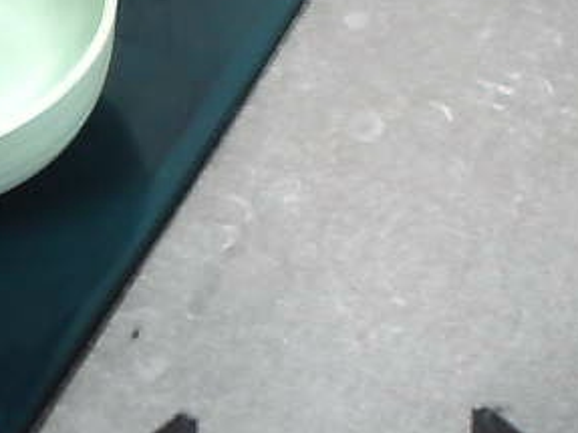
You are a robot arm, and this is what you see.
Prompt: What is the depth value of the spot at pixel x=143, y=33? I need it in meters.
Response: Its depth is about 0.364 m.

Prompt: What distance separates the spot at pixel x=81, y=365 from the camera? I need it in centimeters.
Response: It's 28.7 cm away.

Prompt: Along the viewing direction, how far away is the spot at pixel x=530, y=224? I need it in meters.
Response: That's 0.321 m.

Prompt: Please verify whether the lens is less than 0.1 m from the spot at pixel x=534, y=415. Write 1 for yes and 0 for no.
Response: 0

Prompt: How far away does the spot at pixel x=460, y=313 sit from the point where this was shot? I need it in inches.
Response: Looks like 11.8 in.

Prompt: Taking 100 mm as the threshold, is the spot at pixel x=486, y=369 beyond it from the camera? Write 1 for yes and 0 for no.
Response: 1

